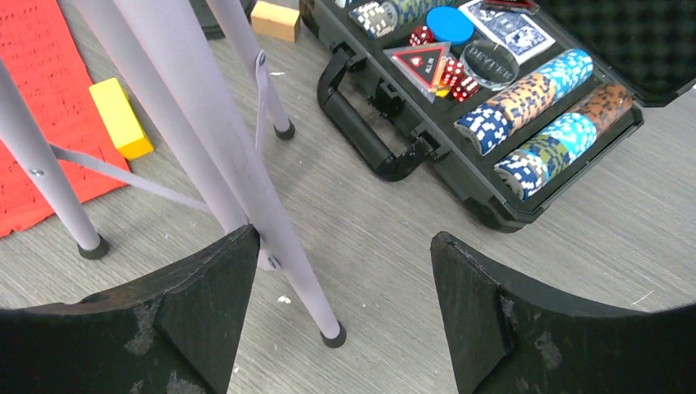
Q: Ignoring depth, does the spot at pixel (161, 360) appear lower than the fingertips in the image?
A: yes
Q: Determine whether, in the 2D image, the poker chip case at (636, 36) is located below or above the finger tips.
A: above
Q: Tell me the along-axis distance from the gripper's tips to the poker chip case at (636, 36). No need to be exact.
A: about 27 centimeters
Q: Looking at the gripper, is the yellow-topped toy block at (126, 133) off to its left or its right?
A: left
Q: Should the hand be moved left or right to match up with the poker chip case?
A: right
